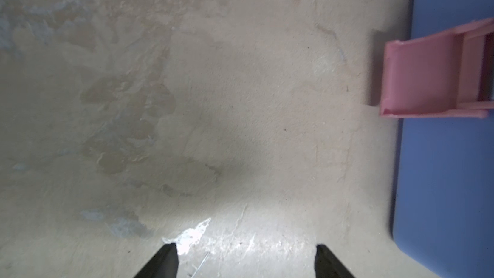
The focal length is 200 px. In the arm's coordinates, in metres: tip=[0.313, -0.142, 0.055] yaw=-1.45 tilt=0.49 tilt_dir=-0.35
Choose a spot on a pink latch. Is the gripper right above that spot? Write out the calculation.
Pink latch: at (418, 77)
Spot straight below the gripper: (228, 220)
Error right in the picture ≈ 0.119 m
Error up in the picture ≈ 0.089 m
Picture right, in the arm's axes = (cos(yaw), sin(yaw)) = (cos(-1.45), sin(-1.45)) = (0.121, -0.993)
Picture up, in the arm's axes = (-sin(yaw), cos(yaw)) = (0.993, 0.121)
Move = error right × picture right + error up × picture up = 0.119 × (0.121, -0.993) + 0.089 × (0.993, 0.121) = (0.103, -0.107) m
Target = tip + move = (0.313, -0.142) + (0.103, -0.107) = (0.416, -0.249) m
Length of the move = √(0.103² + (-0.107)²) = 0.149 m
Lined up (within 0.02 m)? 0.149 ≥ 0.02, so no
